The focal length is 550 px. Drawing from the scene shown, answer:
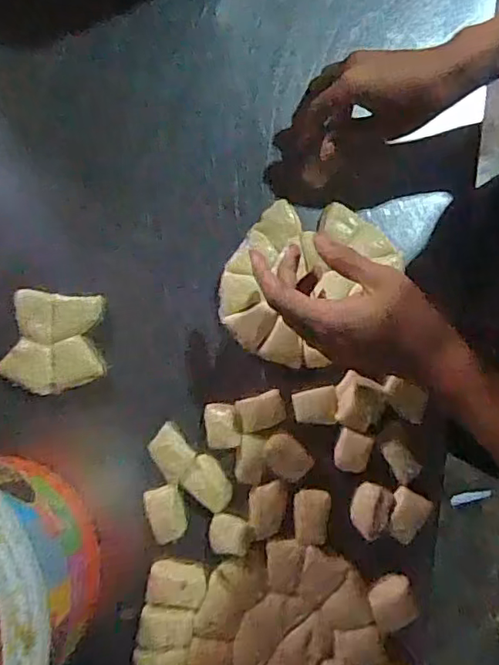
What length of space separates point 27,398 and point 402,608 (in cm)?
36.2

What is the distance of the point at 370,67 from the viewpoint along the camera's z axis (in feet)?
1.359

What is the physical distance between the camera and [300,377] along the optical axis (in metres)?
0.499

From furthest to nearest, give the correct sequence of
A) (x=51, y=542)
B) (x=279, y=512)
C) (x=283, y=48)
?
(x=283, y=48) > (x=279, y=512) > (x=51, y=542)

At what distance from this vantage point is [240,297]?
501 mm

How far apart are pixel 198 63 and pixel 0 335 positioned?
0.328m

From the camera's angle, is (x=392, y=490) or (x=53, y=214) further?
(x=53, y=214)

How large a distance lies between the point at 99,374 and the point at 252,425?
146mm

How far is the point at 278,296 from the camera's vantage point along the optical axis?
395 millimetres

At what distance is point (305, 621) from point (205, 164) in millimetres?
410

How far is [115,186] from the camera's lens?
1.789ft

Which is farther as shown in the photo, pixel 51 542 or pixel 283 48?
pixel 283 48

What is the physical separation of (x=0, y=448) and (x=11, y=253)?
0.582 feet

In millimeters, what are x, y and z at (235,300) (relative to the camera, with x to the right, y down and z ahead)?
(-12, -31, 502)

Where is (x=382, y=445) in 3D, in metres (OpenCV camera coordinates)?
(0.115, 0.094, 0.484)

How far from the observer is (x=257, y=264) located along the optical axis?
1.341ft

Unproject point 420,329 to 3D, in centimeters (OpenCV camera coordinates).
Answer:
(11.6, -0.4, 37.1)

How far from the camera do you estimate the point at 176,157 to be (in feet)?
1.776

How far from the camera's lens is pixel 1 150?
0.551 m

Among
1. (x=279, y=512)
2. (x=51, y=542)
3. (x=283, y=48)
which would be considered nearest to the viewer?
(x=51, y=542)

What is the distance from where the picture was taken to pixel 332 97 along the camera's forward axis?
0.430 meters

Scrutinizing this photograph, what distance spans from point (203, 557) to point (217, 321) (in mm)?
196
